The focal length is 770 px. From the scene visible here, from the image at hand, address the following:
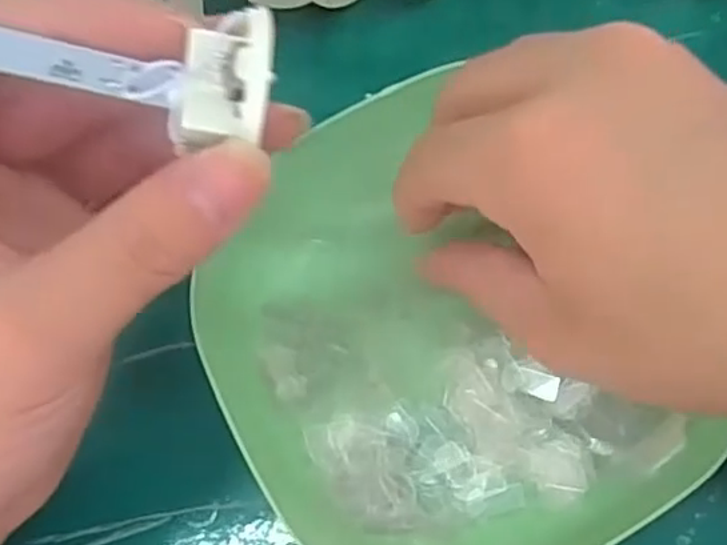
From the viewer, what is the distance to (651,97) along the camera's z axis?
155 mm

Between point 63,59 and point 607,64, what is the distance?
10.9 cm

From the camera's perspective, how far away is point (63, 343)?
150 mm

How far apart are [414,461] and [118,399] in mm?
96

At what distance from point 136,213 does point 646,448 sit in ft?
0.476

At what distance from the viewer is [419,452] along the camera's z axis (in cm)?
22.1

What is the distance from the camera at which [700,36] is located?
0.846 ft

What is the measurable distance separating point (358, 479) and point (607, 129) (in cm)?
12.1

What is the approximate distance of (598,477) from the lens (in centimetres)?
20.7

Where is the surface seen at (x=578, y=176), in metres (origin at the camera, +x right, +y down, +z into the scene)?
(0.043, -0.019, 0.150)

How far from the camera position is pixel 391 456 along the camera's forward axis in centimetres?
22.1

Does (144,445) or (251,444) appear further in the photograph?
(144,445)

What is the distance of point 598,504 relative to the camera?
204 mm

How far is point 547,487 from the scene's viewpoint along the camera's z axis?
211mm

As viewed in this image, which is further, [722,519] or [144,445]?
[144,445]

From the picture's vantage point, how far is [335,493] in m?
0.213

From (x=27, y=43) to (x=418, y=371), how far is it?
132 millimetres

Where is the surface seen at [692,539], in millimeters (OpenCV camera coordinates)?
(95, 77, 209)

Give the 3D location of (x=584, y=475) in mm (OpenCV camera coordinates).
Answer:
(63, 57, 209)

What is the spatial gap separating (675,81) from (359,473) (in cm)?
13.3

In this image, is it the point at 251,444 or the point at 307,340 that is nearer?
the point at 251,444
